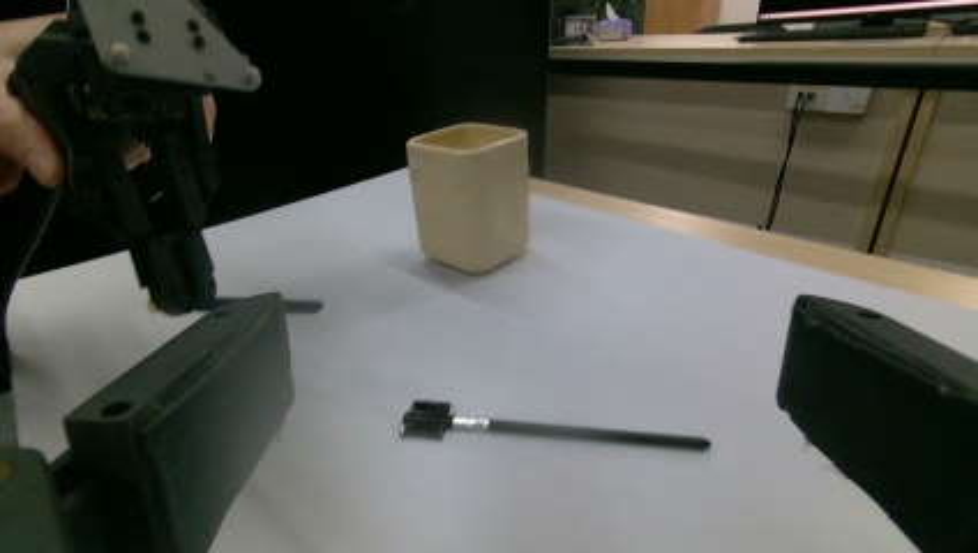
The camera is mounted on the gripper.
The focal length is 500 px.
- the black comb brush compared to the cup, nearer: black comb brush
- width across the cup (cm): 10
